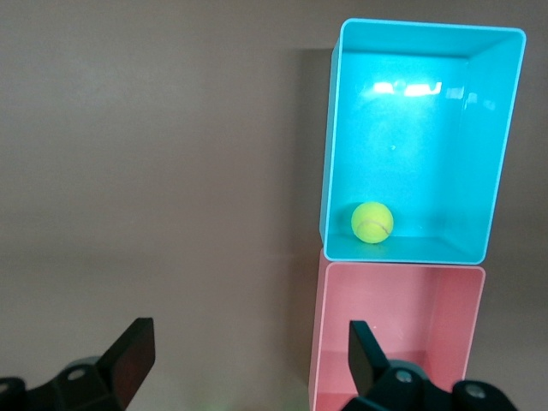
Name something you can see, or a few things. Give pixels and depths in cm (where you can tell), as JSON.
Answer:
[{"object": "tennis ball", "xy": [372, 221], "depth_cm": 50.7}, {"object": "pink bin", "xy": [330, 343], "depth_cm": 61.2}, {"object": "blue bin", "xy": [338, 128]}]

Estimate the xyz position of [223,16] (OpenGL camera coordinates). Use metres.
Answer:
(-0.079, 0.286, -0.495)

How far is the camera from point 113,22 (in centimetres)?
49.0

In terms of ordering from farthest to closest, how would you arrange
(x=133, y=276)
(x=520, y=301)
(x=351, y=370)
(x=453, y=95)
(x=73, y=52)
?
(x=520, y=301) > (x=133, y=276) > (x=453, y=95) > (x=73, y=52) > (x=351, y=370)

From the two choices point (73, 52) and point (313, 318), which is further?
point (313, 318)

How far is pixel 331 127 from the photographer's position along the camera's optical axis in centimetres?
46.5

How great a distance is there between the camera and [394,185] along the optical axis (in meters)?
0.56

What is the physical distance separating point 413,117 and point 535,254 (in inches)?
13.40

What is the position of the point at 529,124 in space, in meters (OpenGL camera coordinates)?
(0.421, 0.137, -0.544)

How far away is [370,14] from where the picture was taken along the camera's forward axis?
502 millimetres

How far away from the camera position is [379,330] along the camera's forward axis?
0.61 metres

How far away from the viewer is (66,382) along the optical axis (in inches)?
3.98

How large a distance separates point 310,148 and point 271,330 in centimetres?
33.3

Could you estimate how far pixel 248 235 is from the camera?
1.858 ft

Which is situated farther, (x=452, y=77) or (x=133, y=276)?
(x=133, y=276)

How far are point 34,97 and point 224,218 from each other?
34.8 centimetres

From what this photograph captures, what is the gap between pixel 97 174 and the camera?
535 millimetres

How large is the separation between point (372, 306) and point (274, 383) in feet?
0.78
